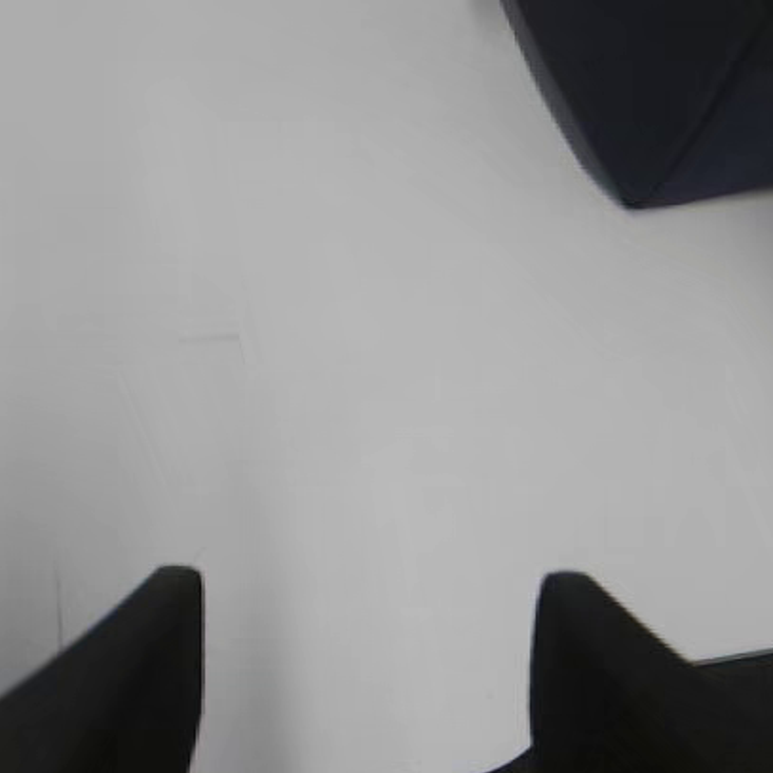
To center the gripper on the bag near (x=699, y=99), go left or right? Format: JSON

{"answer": "right"}

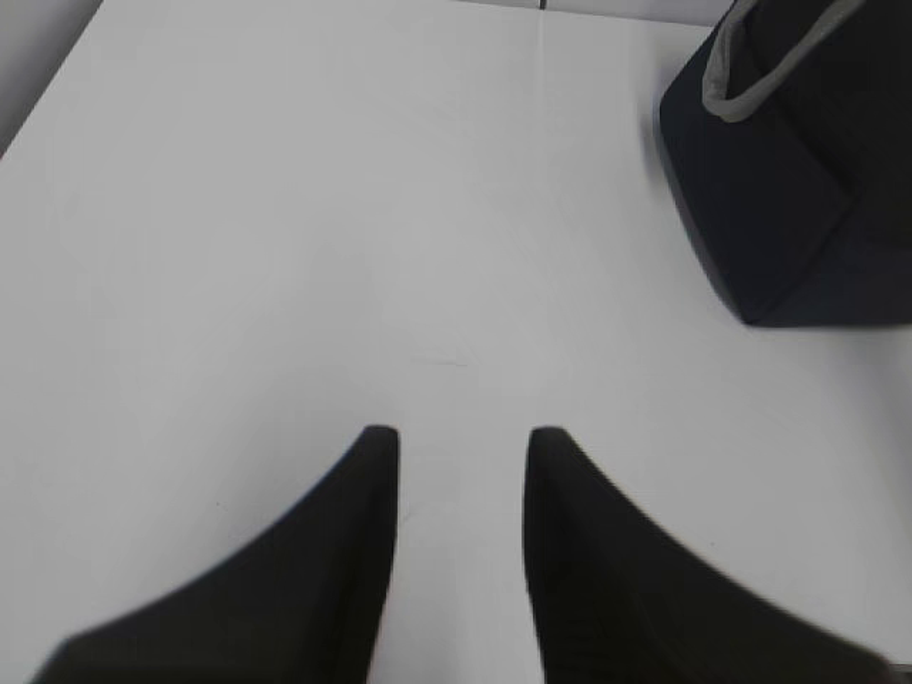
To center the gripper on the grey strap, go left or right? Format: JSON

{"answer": "right"}

